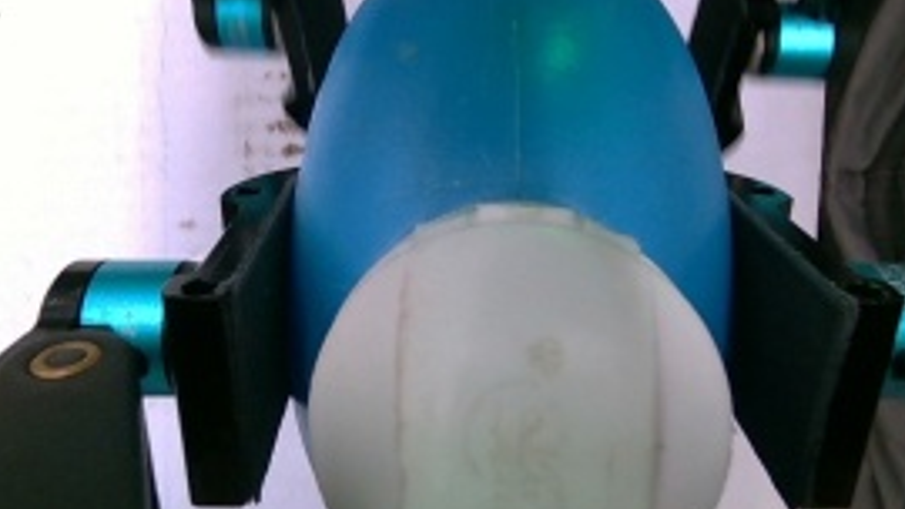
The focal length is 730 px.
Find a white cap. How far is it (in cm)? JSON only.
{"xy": [524, 410], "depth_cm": 5.8}
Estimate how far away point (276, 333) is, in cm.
8.9
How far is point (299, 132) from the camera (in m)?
0.335
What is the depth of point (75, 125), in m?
0.338
